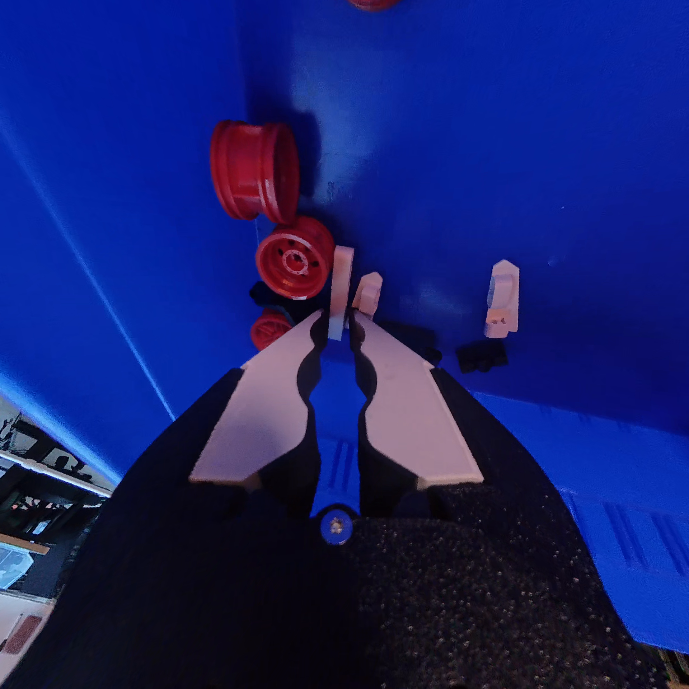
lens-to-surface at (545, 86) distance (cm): 9
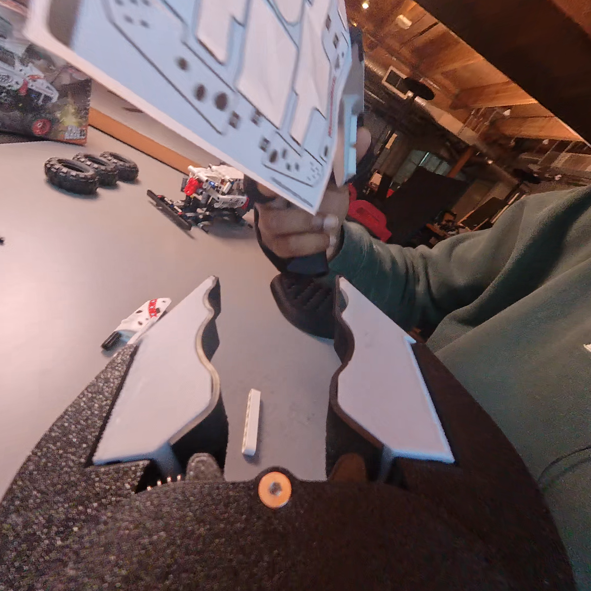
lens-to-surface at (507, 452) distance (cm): 6
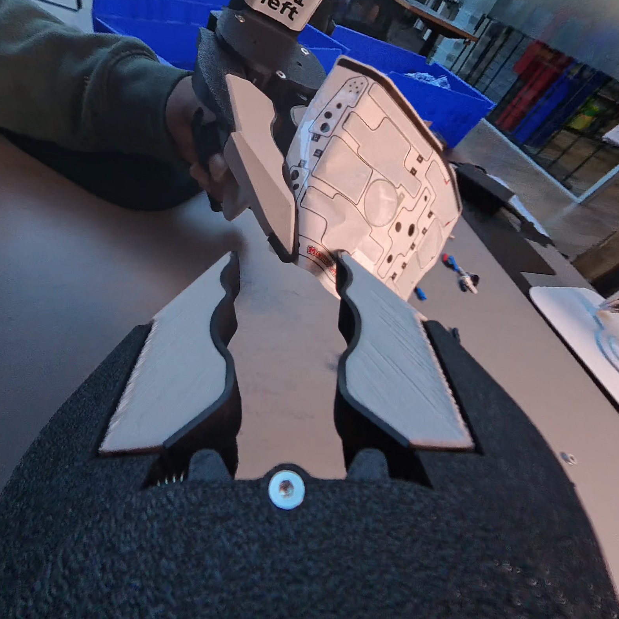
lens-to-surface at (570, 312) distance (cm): 43
